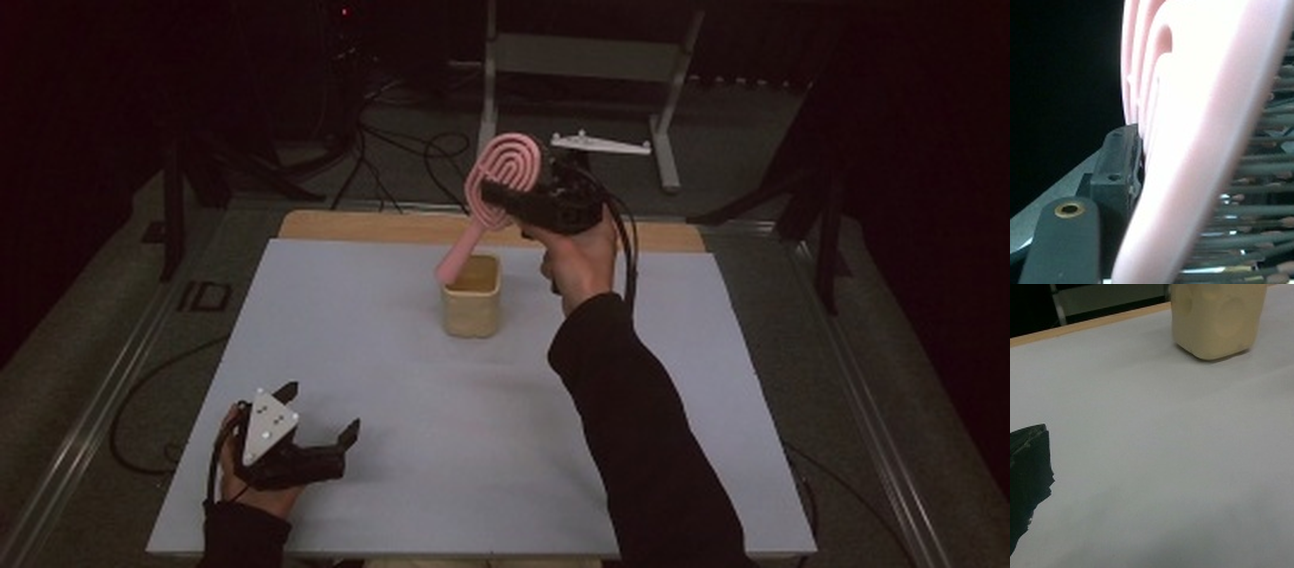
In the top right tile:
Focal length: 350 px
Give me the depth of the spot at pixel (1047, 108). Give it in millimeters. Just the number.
1149

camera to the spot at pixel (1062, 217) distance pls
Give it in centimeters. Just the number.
6.9

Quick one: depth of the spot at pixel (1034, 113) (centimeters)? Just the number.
112.4

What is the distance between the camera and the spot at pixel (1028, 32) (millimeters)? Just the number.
1022

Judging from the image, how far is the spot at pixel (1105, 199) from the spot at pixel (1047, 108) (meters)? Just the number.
1.130

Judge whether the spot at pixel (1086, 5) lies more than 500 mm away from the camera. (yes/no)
yes

